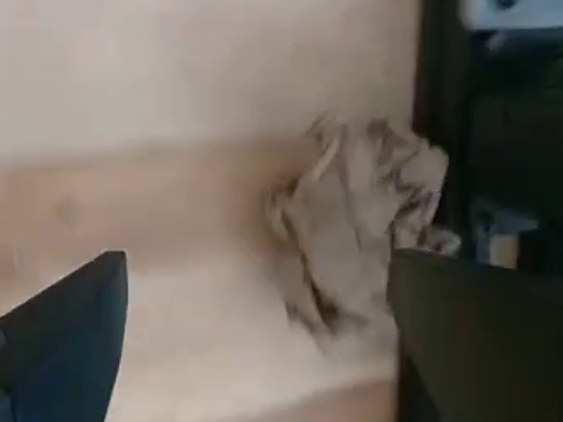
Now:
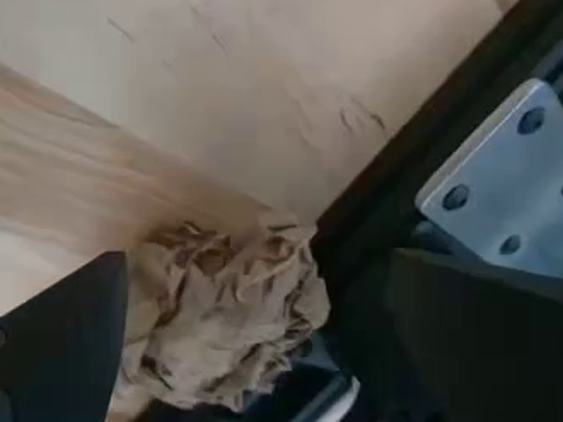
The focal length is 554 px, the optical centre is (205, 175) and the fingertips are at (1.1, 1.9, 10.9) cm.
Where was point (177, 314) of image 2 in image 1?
[301, 247]
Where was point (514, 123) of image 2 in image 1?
out of view
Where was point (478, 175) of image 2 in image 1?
out of view
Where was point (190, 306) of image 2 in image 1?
[301, 233]
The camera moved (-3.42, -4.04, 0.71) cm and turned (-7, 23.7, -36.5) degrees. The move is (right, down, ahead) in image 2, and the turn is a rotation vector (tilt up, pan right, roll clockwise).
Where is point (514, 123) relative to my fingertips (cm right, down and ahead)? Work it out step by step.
In image 1: out of view, so can't triangulate
Estimated depth ~ 16.2 cm
Right of the camera = (x - centre x) * depth / focal length = (514 - 205) * 16.2 / 554 = 9.0 cm
Down from the camera = (y - centre y) * depth / focal length = (123 - 175) * 16.2 / 554 = -1.5 cm
From the fingertips = (right, down, depth) - fingertips = (9.0, -1.5, 16.2) - (1.1, 1.9, 10.9) = (7.9, -3.4, 5.3) cm
Between the fingers? no
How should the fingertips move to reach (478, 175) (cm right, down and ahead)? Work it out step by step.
In image 1: out of view, so can't triangulate
Estimated depth ~ 16.8 cm
Right of the camera = (x - centre x) * depth / focal length = (478 - 205) * 16.8 / 554 = 8.3 cm
Down from the camera = (y - centre y) * depth / focal length = (175 - 175) * 16.8 / 554 = 0.0 cm
From the fingertips = (right, down, depth) - fingertips = (8.3, 0.0, 16.8) - (1.1, 1.9, 10.9) = (7.2, -1.9, 5.9) cm
Between the fingers? no
